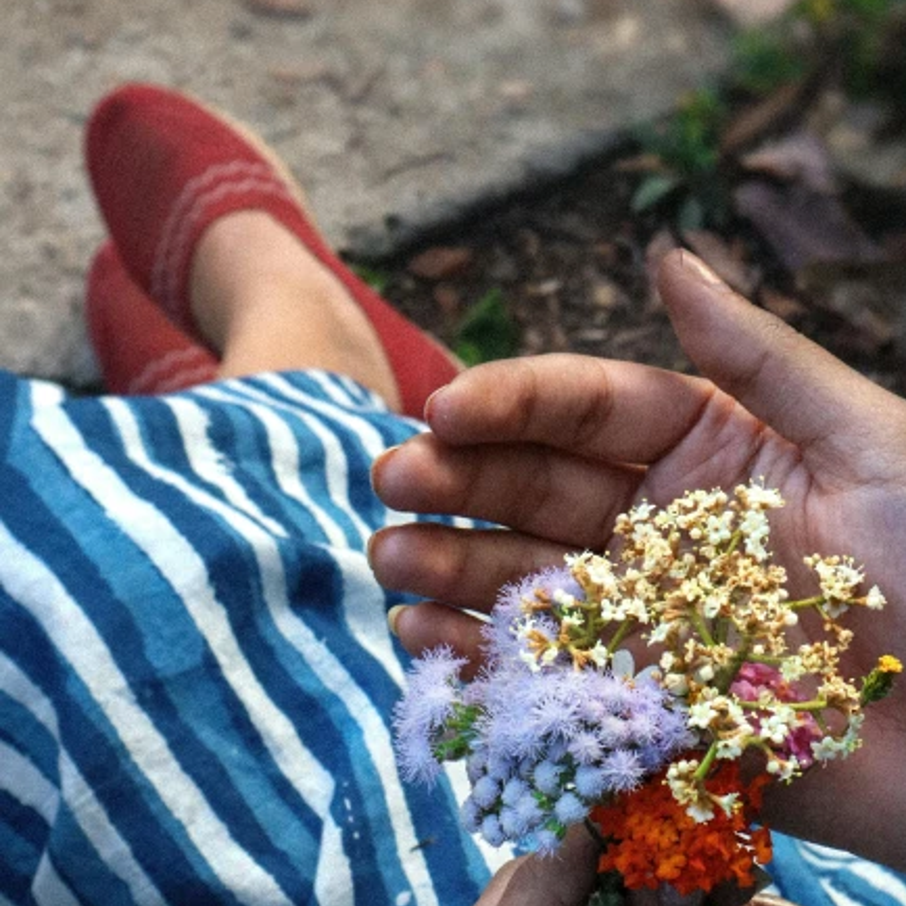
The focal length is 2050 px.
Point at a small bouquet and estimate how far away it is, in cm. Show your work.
Location: (650, 717)
Edge pixels: (499, 846), (817, 554)
Apparent size = sqrt((817 - 499)^2 + (846 - 554)^2) = 432 px
True size: about 9.8 cm
Depth = focal length * true size / apparent size = 2050 * 9.8 / 432 = 46.5 cm
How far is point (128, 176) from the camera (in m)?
0.84
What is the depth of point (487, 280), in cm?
86.9
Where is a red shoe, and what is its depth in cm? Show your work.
Location: (205, 184)
Edge pixels: (92, 117), (447, 380)
Apparent size = sqrt((447 - 92)^2 + (380 - 117)^2) = 442 px
True size: about 18.0 cm
Depth = focal length * true size / apparent size = 2050 * 18.0 / 442 = 83.5 cm
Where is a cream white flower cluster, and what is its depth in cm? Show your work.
Location: (719, 633)
Edge pixels: (581, 554), (861, 725)
Apparent size = sqrt((861 - 581)^2 + (725 - 554)^2) = 328 px
True size: about 7.5 cm
Depth = focal length * true size / apparent size = 2050 * 7.5 / 328 = 46.9 cm
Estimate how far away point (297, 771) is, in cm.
58.0
